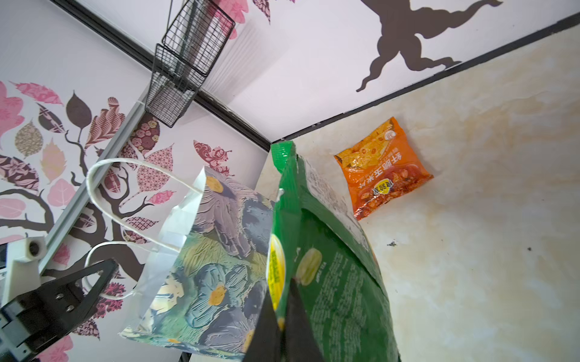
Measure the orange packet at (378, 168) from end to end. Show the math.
Physical size ≈ 12.9 cm
Opposite edges: (348, 188), (411, 148)
Size in the image = √((411 − 348)² + (188 − 148)²) = 75 px
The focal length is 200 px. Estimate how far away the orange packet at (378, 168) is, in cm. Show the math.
Depth = focal length × physical size / size in the image = 200 × 12.9 / 75 = 34.4 cm
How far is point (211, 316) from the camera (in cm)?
20.8
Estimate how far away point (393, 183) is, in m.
0.33
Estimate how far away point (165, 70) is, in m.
0.67
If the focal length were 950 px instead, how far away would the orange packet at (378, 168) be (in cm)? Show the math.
Depth = focal length × physical size / size in the image = 950 × 12.9 / 75 = 163.4 cm
